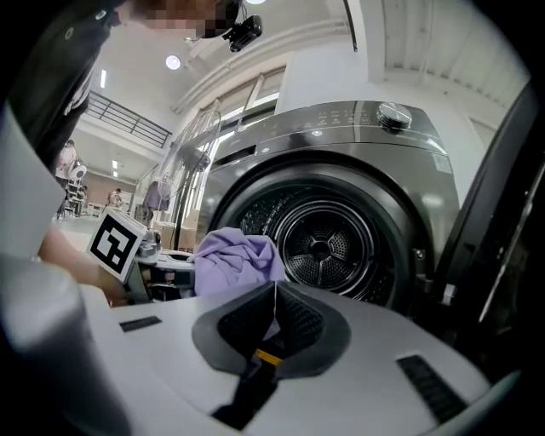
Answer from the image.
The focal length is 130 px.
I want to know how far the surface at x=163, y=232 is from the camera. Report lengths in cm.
87

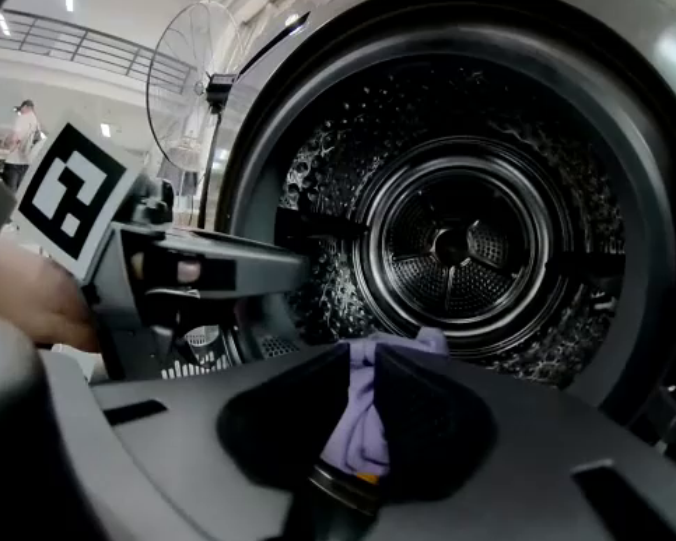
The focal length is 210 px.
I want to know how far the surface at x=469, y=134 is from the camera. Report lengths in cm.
39

